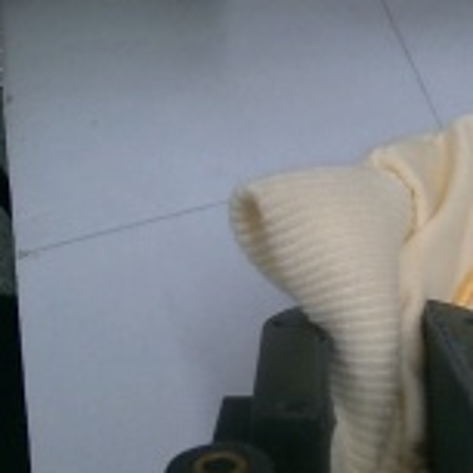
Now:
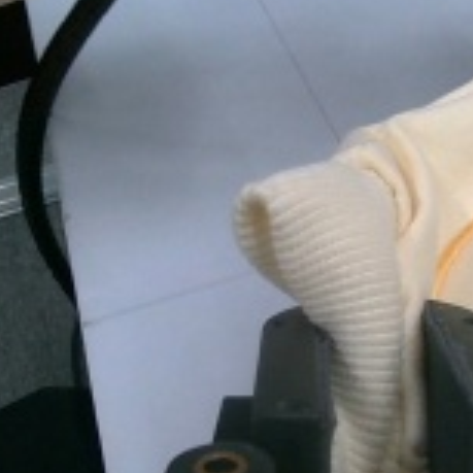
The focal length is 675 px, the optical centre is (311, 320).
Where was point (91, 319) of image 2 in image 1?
[28, 249]
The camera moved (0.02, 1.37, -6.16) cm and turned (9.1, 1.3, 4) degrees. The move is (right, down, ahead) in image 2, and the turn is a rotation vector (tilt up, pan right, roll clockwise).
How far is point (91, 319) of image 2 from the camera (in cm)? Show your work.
Same point in image 1: (28, 249)
Lens distortion: small
With the camera's turn undone = (28, 249) rotated by (-9.1, -1.3, -4) degrees = (10, 377)
Parallax in x = 10 - 91 = -81 px
Pixels from centre = 10 - 311 = -301 px
Depth = (focal length * move right - pixels from centre * move ahead) / parallax = (675 * 0.02 - (-301) * (-6.16)) / (-81) = (13.5 - 1854.16) / (-81) = -1840.66 / (-81) = 22.7 cm
